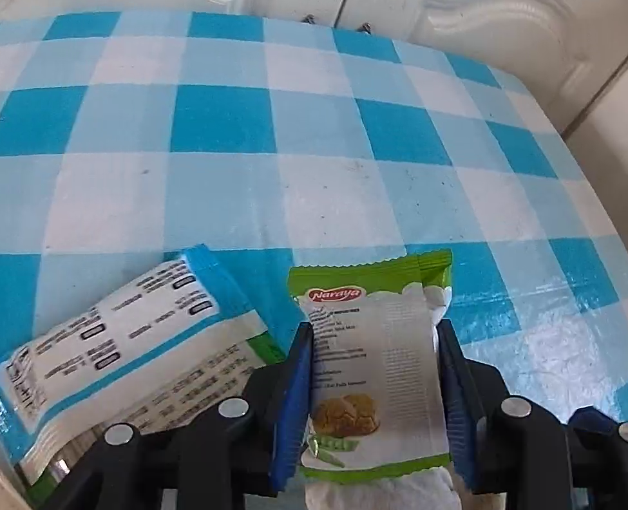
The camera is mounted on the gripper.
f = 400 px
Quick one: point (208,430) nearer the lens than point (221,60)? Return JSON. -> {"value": true}
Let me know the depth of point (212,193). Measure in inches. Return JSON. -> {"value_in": 7.0}
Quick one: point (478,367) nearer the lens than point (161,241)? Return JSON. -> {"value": true}
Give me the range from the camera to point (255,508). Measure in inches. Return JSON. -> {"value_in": 4.6}
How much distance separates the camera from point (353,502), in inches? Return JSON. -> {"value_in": 3.8}
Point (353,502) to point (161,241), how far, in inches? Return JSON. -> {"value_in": 4.9}
